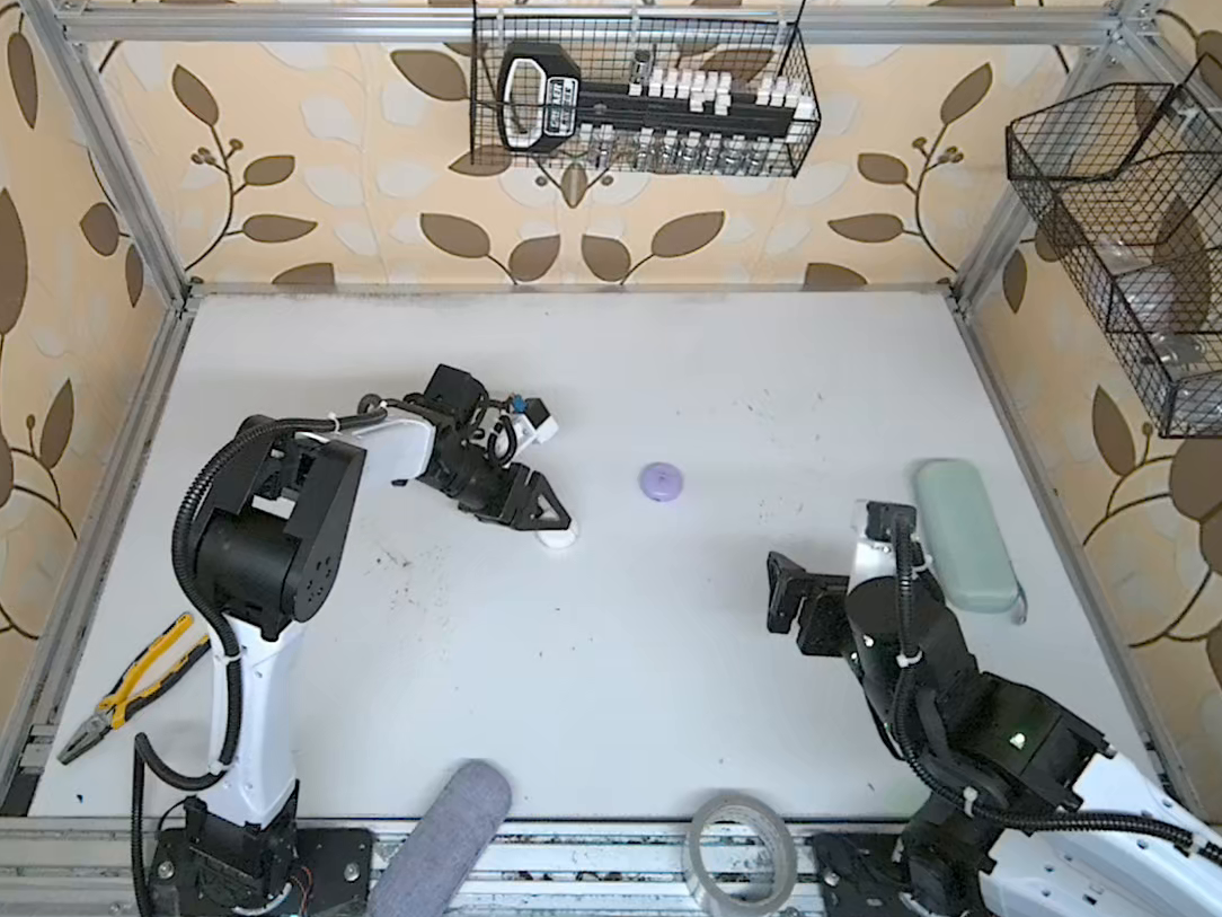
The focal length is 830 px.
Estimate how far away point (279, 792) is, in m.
0.655
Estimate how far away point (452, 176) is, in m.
1.105
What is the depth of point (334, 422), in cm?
62.8
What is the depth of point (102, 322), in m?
1.065
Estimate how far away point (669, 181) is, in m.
1.139
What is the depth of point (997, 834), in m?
0.639
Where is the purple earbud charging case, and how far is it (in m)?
(661, 482), 1.000 m
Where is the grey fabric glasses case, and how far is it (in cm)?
(462, 817), 75.2 cm
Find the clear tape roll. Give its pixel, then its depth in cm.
(720, 906), 70.9 cm
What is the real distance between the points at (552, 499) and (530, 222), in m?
0.435
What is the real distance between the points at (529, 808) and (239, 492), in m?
0.440
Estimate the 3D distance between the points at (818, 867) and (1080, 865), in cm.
22.1
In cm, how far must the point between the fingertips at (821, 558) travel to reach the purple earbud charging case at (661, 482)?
24.4
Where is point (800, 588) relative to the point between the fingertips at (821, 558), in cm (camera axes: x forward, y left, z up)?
-8.5, 4.8, -0.6
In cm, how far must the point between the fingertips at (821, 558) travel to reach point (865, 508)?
11.8
